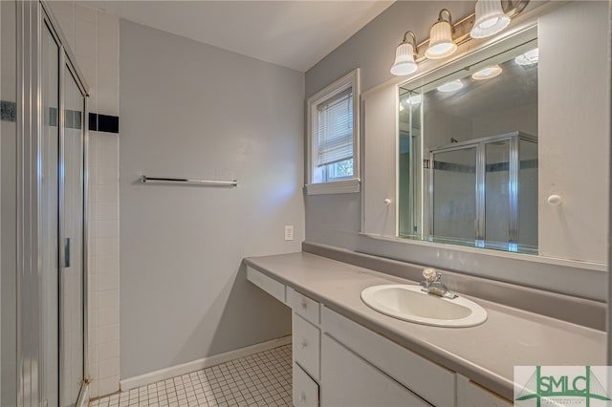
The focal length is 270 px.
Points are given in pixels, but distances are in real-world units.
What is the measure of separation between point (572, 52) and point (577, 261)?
0.71 metres

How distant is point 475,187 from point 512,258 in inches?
13.2

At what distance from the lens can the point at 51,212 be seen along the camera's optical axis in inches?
42.9

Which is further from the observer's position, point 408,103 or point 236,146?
point 236,146

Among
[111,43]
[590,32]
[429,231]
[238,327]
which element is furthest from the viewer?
[238,327]

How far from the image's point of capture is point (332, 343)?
3.84 feet

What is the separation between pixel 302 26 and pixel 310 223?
146cm

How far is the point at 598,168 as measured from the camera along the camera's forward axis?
0.86 meters

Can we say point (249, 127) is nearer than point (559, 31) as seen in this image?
No

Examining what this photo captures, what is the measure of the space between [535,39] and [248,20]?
5.03ft

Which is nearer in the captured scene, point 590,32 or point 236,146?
point 590,32

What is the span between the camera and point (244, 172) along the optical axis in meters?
2.12

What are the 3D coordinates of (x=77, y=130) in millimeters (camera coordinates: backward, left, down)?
(-1476, 1246, -400)

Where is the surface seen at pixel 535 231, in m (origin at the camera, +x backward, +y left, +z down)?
(-1.02, -0.87, 0.11)

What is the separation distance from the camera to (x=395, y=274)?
4.95 feet

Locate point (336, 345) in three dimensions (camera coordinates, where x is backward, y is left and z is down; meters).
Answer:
(-1.15, -0.13, 0.60)

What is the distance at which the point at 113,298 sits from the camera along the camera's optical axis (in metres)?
1.69

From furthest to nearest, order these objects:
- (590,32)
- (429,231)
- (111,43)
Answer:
(111,43) > (429,231) > (590,32)

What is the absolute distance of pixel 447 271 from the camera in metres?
1.28

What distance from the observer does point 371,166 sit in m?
1.74

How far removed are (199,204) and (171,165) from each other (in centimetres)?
32

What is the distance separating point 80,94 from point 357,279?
1.86 meters

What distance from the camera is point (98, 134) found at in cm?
163
